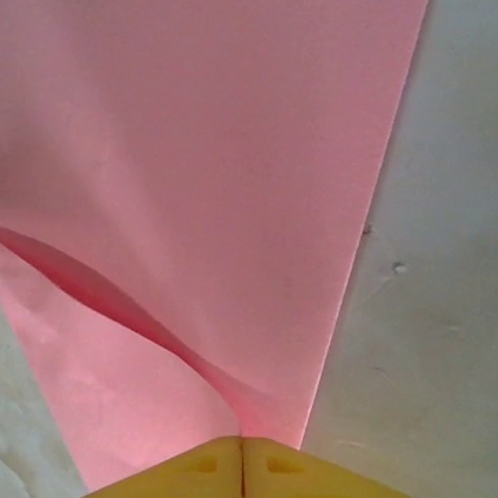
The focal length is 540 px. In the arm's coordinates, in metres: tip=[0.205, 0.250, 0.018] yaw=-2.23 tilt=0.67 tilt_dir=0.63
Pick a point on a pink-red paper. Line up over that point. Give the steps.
Pink-red paper: at (191, 83)
Going straight down, the gripper lands at: (271, 440)
Error right in the picture ≈ -0.017 m
Error up in the picture ≈ 0.064 m
Picture right, in the arm's axes = (cos(yaw), sin(yaw)) = (cos(-2.23), sin(-2.23)) = (-0.612, -0.790)
Picture up, in the arm's axes = (-sin(yaw), cos(yaw)) = (0.790, -0.612)
Move = error right · picture right + error up · picture up = -0.017 · (-0.612, -0.790) + 0.064 · (0.790, -0.612) = (0.061, -0.026) m
Goal = tip + move = (0.205, 0.250) + (0.061, -0.026) = (0.266, 0.224) m
Distance to move = √(0.061² + (-0.026)²) = 0.066 m
Lined up to begin with (within 0.02 m)? 0.066 ≥ 0.02, so no
